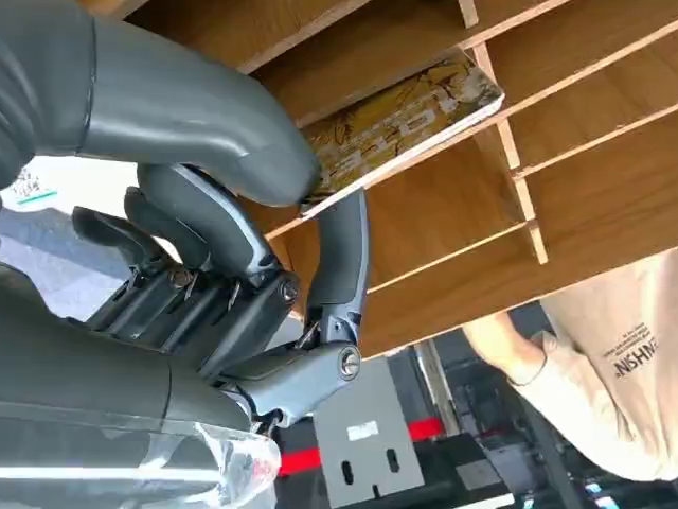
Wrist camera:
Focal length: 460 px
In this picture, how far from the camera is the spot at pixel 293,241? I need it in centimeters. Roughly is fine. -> Depth: 22 centimeters.
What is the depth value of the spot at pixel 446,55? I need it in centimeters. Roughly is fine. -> That's 13 centimeters.
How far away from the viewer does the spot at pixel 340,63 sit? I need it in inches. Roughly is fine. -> Close to 6 inches.
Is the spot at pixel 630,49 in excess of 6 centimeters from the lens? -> yep
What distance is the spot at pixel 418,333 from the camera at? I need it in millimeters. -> Roughly 210 millimeters from the viewpoint.
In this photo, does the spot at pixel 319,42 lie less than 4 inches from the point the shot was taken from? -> nope
